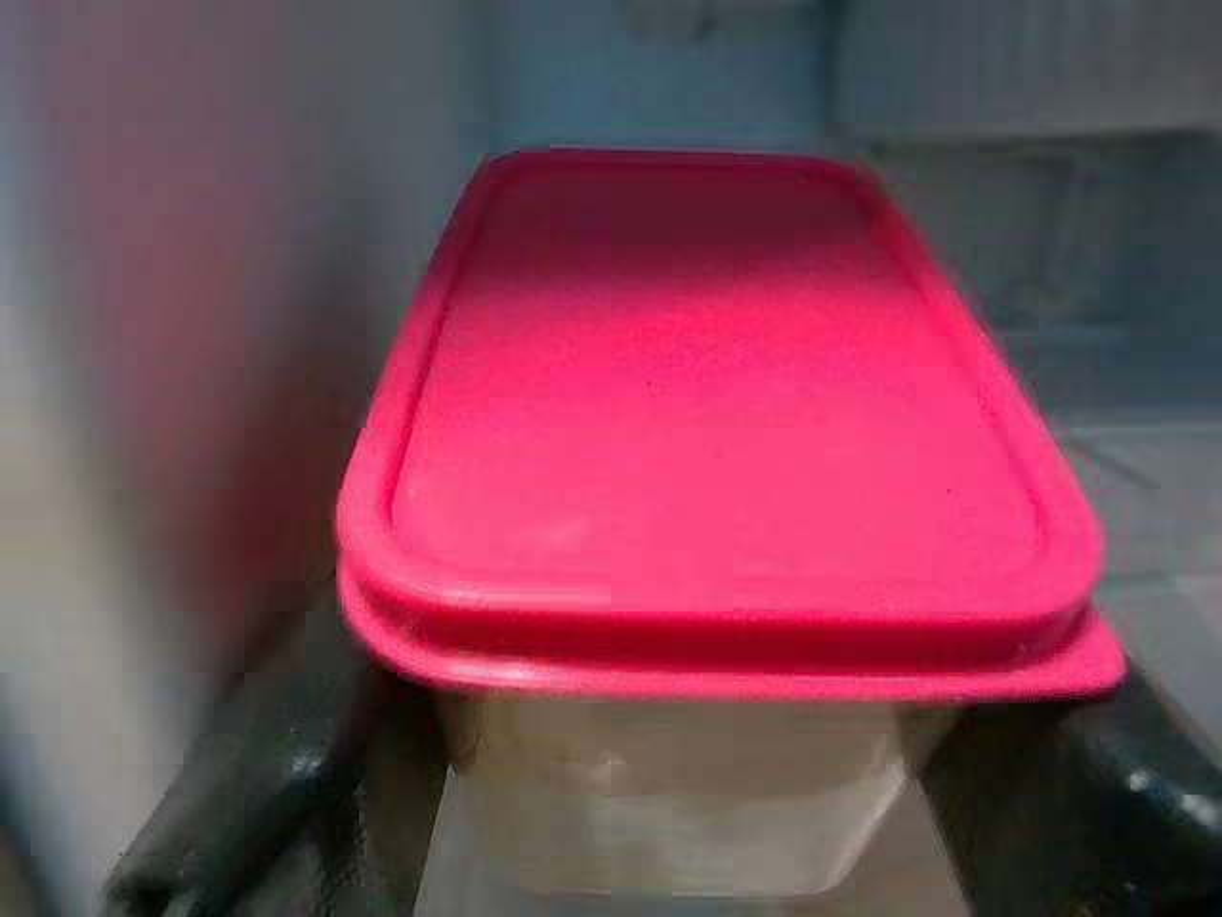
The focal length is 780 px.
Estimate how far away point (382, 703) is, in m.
0.061
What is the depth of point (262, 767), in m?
0.056
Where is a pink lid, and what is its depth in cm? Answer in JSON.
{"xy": [697, 444], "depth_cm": 6.8}
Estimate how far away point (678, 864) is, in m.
0.089
